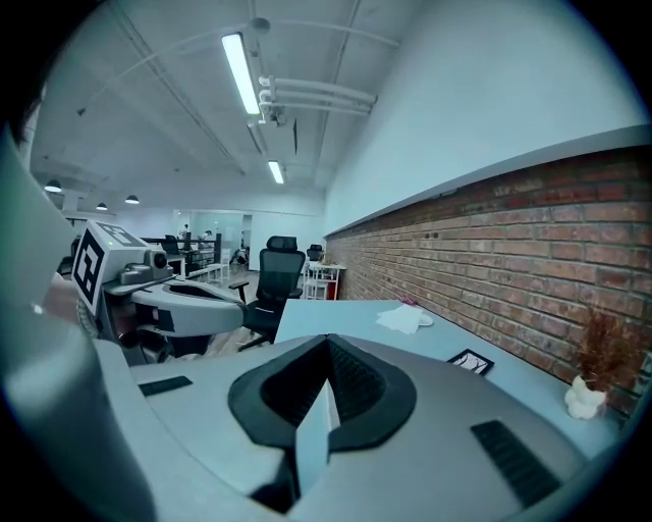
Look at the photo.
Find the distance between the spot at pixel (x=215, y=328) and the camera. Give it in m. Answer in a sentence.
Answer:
The z-distance from the camera to the spot at pixel (x=215, y=328) is 0.108 metres.
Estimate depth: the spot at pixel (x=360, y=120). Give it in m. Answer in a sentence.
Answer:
In this image, the depth of the spot at pixel (x=360, y=120) is roughly 1.792 metres.
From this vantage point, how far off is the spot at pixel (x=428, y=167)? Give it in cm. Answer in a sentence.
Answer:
Seen from the camera, the spot at pixel (x=428, y=167) lies at a depth of 67.1 centimetres.
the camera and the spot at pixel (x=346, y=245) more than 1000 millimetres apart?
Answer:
Yes
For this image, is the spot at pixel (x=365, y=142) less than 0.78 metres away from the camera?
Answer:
No
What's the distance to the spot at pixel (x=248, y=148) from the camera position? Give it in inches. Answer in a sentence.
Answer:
The depth of the spot at pixel (x=248, y=148) is 120.8 inches.
